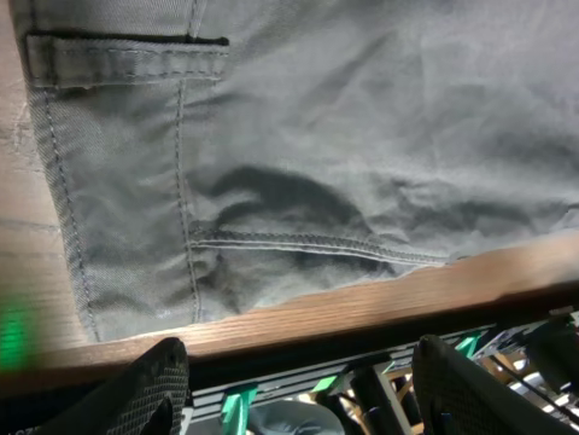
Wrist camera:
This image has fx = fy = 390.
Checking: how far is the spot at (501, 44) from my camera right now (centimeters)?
14.4 centimeters

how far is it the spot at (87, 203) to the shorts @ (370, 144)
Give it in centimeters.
10.3 centimeters

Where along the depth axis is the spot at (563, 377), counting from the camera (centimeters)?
40.1 centimeters

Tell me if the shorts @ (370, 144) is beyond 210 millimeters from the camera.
no

